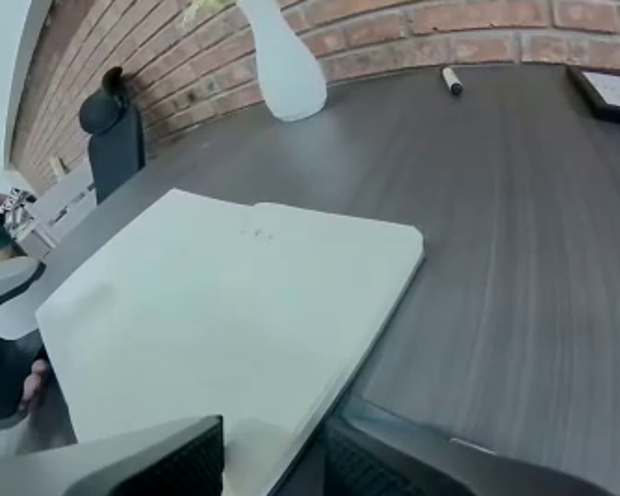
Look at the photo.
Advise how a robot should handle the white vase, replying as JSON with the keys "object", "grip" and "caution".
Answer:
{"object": "white vase", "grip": "close gently around the narrow neck and keep it upright", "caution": "it may be fragile and could tip over, so move slowly and avoid squeezing hard"}
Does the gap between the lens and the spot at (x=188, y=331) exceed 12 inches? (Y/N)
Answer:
N
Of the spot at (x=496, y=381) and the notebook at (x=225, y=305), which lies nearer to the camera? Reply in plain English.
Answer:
The spot at (x=496, y=381).
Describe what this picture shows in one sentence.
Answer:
A gripper's jaws are at the edge of an open, blank book or notebook on a dark wood-grain table, with a white vase, a marker-like object and a dark-framed item near a brick wall behind it.
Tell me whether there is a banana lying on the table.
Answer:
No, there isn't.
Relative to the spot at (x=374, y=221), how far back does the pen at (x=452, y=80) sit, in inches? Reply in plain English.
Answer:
6.2 inches.
